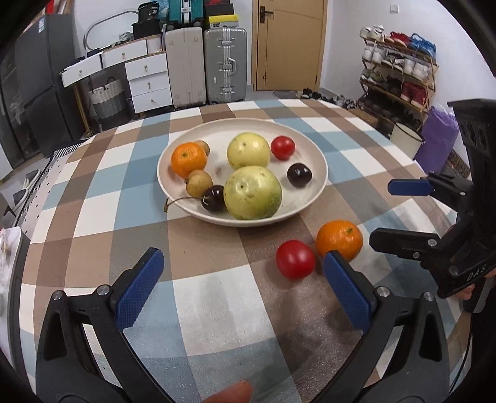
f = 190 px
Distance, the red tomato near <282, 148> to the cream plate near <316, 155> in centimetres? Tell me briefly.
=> About 5.0 cm, straight-line.
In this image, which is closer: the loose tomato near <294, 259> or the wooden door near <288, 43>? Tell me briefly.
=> I'd say the loose tomato.
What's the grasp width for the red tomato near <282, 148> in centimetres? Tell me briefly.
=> Approximately 3.6 cm.
